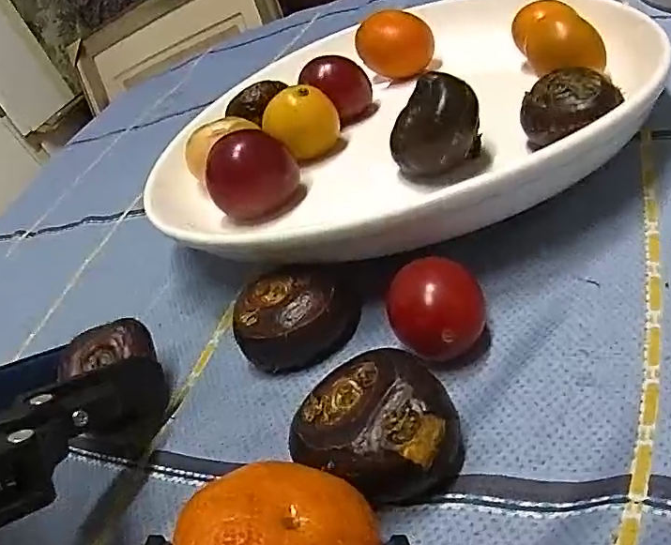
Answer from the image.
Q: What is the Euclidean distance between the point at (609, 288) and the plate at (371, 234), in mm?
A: 74 mm
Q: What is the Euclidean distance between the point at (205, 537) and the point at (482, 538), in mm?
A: 64 mm
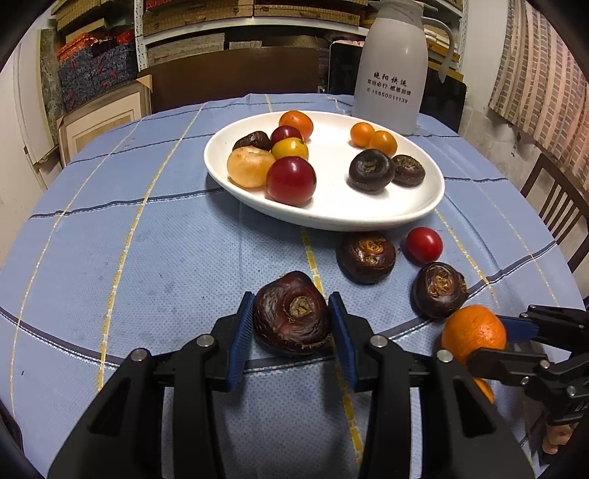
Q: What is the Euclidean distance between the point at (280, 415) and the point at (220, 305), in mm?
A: 77 mm
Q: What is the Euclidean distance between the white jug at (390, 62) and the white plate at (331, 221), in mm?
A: 356 mm
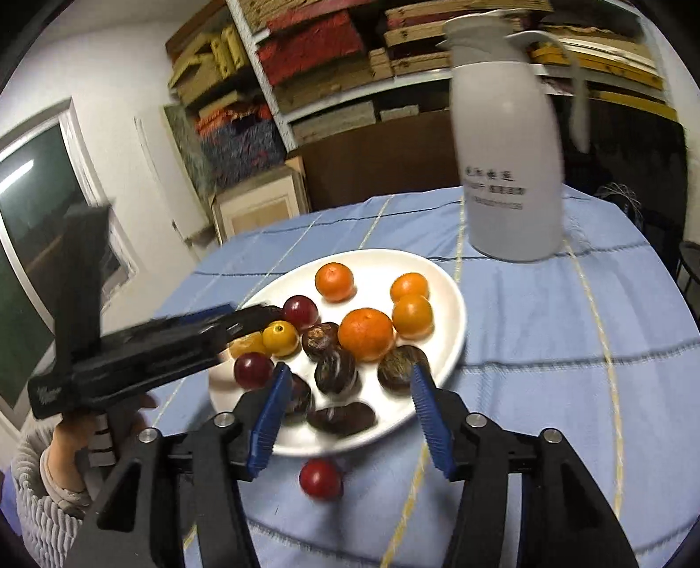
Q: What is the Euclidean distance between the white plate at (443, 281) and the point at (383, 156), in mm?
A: 933 mm
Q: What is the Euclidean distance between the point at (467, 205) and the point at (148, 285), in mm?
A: 1442 mm
